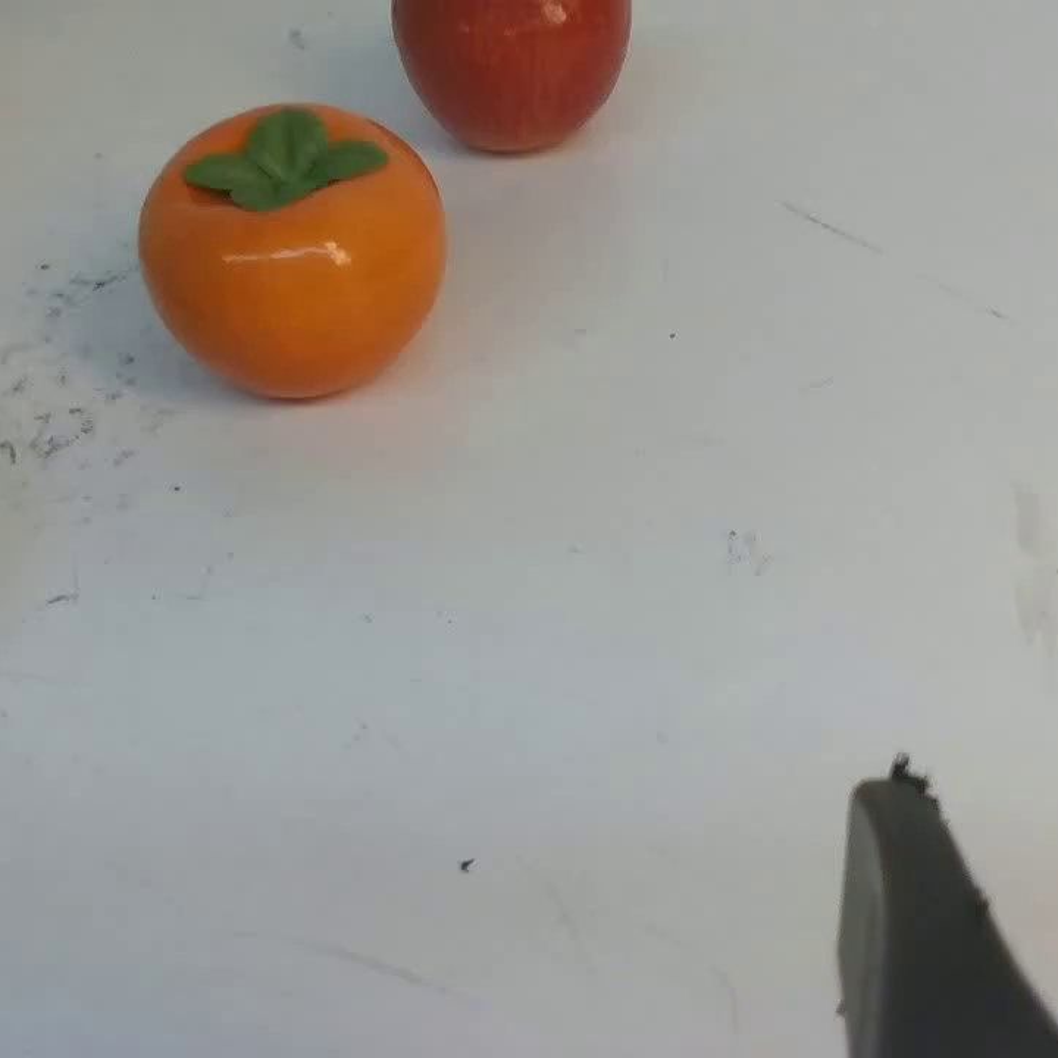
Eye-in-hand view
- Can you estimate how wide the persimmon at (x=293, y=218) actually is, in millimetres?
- 79 mm
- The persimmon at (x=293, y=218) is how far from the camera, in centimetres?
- 33.6 cm
